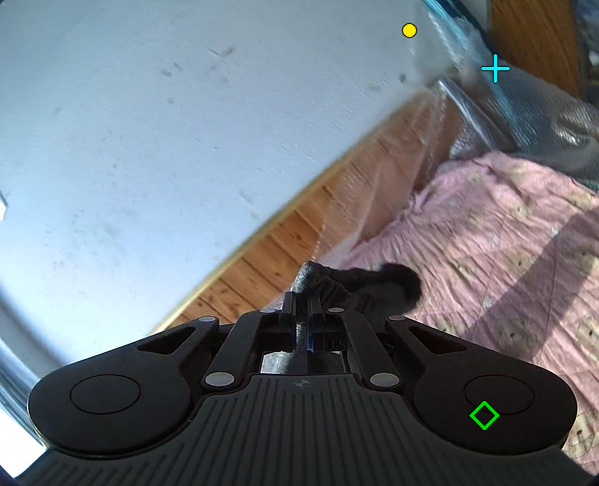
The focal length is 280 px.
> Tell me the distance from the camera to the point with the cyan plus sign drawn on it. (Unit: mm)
468 millimeters
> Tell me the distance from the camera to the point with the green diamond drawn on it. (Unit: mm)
41 millimeters
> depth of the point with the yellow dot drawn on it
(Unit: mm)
507 millimeters
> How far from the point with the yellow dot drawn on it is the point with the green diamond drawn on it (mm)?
756 millimeters
